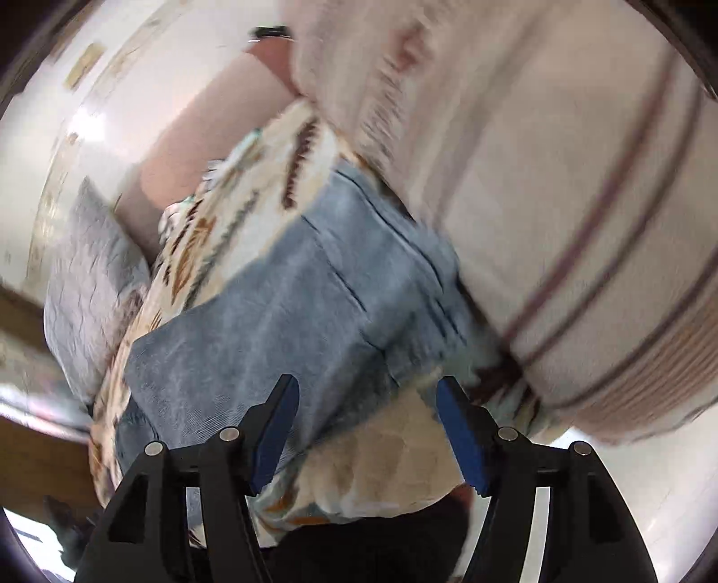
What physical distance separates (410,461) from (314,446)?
6.6 cm

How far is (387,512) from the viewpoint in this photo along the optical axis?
0.502ft

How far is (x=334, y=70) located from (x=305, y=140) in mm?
140

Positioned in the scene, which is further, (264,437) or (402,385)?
(402,385)

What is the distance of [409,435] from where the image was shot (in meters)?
0.150

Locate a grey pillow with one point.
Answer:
[89,278]

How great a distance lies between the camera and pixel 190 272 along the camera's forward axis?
39.4cm

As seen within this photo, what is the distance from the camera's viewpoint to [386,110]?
154 millimetres

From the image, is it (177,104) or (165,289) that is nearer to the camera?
(165,289)

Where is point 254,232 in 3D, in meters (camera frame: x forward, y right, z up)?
(0.318, -0.135, 0.092)

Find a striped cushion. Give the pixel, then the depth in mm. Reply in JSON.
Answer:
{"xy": [561, 202], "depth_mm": 71}

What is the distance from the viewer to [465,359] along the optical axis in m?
0.144

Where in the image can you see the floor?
(651, 471)

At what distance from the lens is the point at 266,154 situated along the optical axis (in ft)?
1.351

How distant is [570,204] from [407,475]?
0.165 meters

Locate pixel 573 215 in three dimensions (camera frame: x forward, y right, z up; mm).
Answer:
(68, 70, 30)

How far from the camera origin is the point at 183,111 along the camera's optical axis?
466 millimetres

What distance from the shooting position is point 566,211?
7.0cm

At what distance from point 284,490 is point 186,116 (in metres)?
0.785

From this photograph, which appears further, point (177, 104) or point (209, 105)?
point (177, 104)
